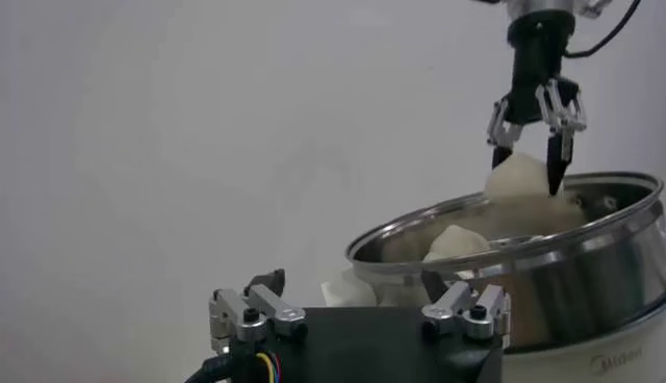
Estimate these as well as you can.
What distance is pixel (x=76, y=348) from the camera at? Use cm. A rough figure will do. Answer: Pixel (x=76, y=348) sits about 62 cm away.
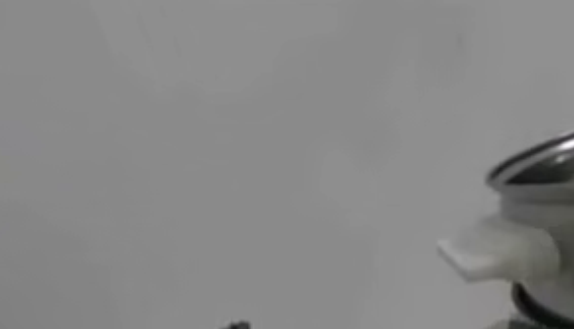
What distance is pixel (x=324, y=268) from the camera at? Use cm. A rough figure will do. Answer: Pixel (x=324, y=268) sits about 67 cm away.
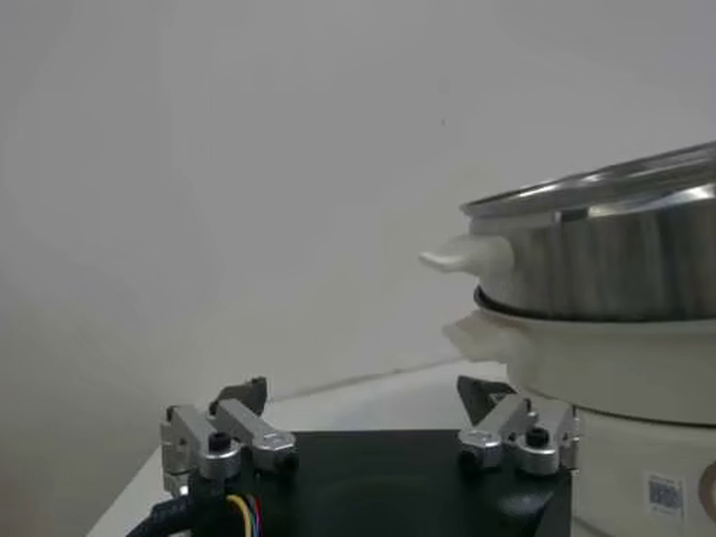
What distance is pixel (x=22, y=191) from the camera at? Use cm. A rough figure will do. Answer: Pixel (x=22, y=191) sits about 63 cm away.
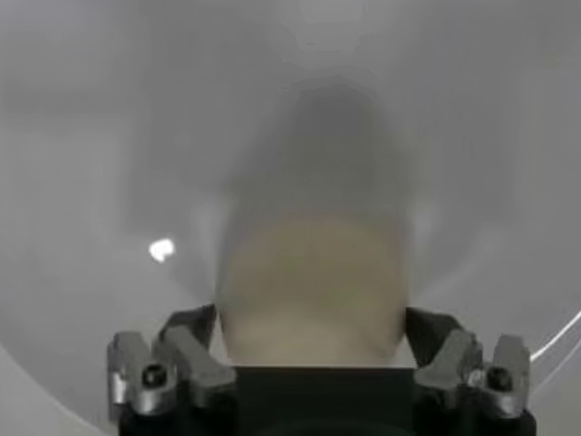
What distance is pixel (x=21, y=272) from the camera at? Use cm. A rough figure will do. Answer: Pixel (x=21, y=272) sits about 23 cm away.
